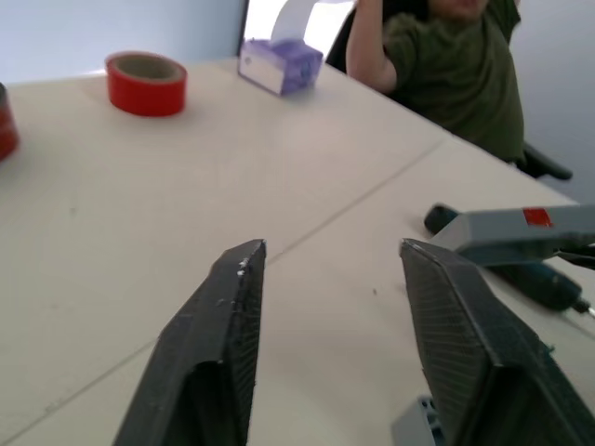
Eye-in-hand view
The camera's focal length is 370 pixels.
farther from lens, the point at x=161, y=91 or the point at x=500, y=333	point at x=161, y=91
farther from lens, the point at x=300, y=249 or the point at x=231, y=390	point at x=300, y=249
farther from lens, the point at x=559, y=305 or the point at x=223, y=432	point at x=559, y=305
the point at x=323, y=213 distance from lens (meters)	0.382
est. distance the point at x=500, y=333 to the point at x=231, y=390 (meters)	0.046
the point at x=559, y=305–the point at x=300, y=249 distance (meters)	0.259
